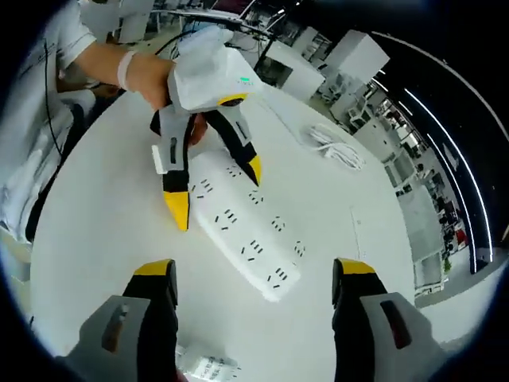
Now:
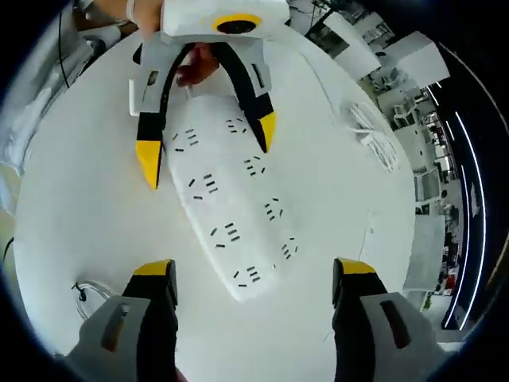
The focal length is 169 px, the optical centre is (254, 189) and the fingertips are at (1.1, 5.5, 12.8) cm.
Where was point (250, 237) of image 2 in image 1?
[270, 247]
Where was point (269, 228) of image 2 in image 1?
[280, 237]
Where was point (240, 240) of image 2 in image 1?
[264, 251]
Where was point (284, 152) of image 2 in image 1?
[270, 183]
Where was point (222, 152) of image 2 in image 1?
[231, 192]
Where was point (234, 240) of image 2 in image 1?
[259, 252]
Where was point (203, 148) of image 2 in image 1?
[218, 192]
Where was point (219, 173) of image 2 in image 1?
[234, 208]
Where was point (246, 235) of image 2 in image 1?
[266, 246]
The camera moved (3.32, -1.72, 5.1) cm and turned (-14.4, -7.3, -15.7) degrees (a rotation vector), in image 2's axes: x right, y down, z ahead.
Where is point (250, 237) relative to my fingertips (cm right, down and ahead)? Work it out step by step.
Same point in image 1: (270, 247)
Lens distortion: small
With the camera's turn undone = (270, 247) rotated by (14.4, 7.3, 15.7) degrees = (280, 208)
Disparity in x = 280 - 250 = 30 px
Pixels from centre = 280 - 254 = 26 px
Depth = (focal length * move right - pixels from centre * move ahead) / disparity = (169 * 3.32 - 26 * 5.1) / 30 = (561.08 - 132.6) / 30 = 428.48 / 30 = 14.3 cm
Right of the camera = (x - centre x) * depth / focal length = (250 - 254) * 14.3 / 169 = -0.3 cm
Down from the camera = (y - centre y) * depth / focal length = (237 - 189) * 14.3 / 169 = 4.1 cm
Offset = (right, down, depth) - fingertips = (-0.3, 4.1, 14.3) - (1.1, 5.5, 12.8) = (-1.4, -1.4, 1.5) cm
Between the fingers? no
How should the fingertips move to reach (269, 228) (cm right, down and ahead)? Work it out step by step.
Same point in image 1: (280, 237)
Lens distortion: too large to triangulate
Depth ~ 15.1 cm
Right of the camera = (x - centre x) * depth / focal length = (269 - 254) * 15.1 / 169 = 1.3 cm
Down from the camera = (y - centre y) * depth / focal length = (228 - 189) * 15.1 / 169 = 3.5 cm
Offset = (right, down, depth) - fingertips = (1.3, 3.5, 15.1) - (1.1, 5.5, 12.8) = (0.2, -2.0, 2.3) cm
Between the fingers? no
